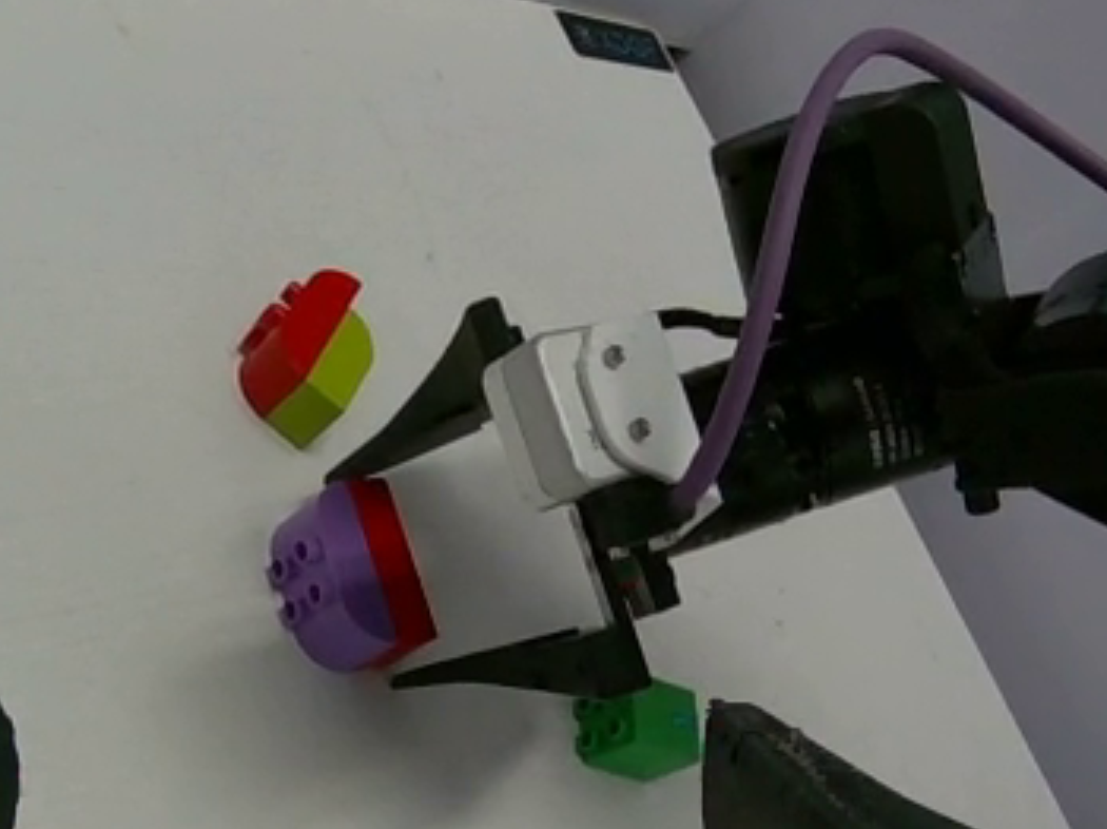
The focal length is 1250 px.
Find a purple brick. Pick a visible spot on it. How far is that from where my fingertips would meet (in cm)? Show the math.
Where the fingertips would meet: pixel (352, 727), depth ~ 14.9 cm
Purple brick: pixel (317, 567), depth ~ 44.0 cm
Ahead = object depth - fingertip depth = 44.0 - 14.9 = 29.1 cm
Right of the fingertips ~ -2.3 cm
Down from the fingertips ~ -2.4 cm
Distance = sqrt(ahead**2 + right**2 + down**2) = sqrt(29.1**2 + (-2.3)**2 + (-2.4)**2) = 29.3 cm
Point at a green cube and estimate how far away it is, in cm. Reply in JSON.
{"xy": [643, 735], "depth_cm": 49.5}
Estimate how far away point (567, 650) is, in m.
0.39
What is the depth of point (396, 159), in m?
0.60
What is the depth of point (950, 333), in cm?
34.2
